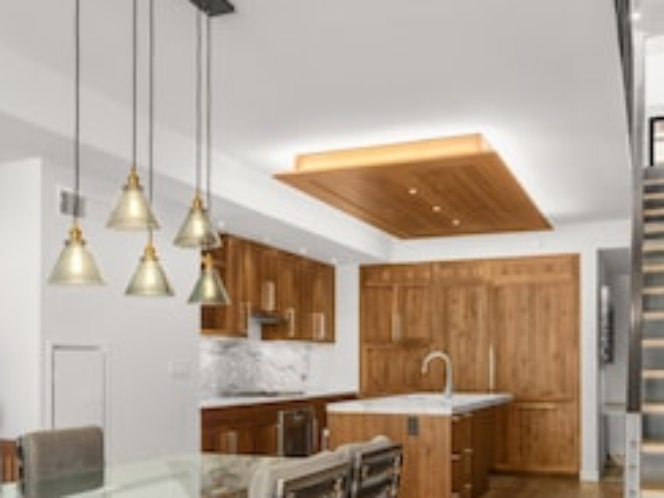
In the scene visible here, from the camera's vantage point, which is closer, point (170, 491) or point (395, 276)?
point (170, 491)

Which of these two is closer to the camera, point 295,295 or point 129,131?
point 129,131

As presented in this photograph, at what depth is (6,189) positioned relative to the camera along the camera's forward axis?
4.43 metres

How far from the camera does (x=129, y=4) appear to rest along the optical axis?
129 inches

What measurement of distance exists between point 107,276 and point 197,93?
4.37 feet

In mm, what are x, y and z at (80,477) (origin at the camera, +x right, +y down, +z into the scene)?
(-1007, 915, 3000)

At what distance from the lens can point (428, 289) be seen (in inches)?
338

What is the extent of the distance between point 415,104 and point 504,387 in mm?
4325

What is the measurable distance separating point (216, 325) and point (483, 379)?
3.13 metres

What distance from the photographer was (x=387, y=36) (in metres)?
3.70

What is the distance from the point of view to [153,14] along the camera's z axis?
3.39 m

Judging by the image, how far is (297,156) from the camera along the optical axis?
5625mm

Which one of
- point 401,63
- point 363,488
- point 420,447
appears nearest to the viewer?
point 363,488

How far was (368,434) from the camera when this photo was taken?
5.12 meters

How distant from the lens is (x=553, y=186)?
6.47 meters

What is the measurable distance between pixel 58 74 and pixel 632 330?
2.93 meters

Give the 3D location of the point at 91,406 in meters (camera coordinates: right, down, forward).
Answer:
(-1.46, 0.96, 4.60)

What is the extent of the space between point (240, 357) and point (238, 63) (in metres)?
3.97

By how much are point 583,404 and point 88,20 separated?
6.11m

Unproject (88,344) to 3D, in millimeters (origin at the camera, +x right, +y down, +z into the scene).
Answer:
(-1469, 585, 4631)

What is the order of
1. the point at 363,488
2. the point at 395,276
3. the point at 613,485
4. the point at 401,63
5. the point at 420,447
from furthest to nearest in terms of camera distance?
the point at 395,276 > the point at 613,485 > the point at 420,447 > the point at 401,63 > the point at 363,488

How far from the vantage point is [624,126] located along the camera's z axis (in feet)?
16.4

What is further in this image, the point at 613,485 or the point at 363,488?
the point at 613,485
